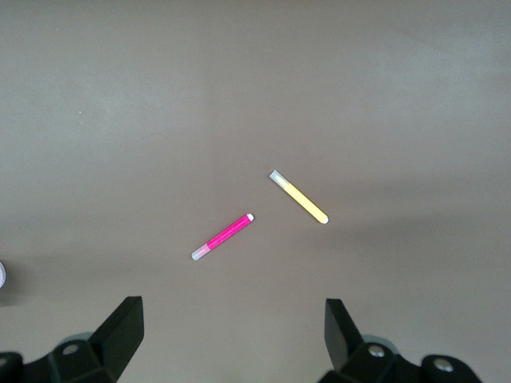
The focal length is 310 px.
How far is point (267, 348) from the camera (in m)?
0.616
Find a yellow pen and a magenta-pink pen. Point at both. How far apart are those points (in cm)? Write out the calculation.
Yellow pen: at (275, 175), depth ≈ 53.8 cm
Magenta-pink pen: at (247, 219), depth ≈ 55.6 cm
Gap in the image plane ≈ 9.1 cm
Depth gap = 55.6 − 53.8 = 1.8 cm
Total distance = √(gap in the image plane² + depth gap²) = √(9.1² + 1.8²) = 9.3 cm
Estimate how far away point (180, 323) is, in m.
0.604
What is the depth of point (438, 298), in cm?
59.6
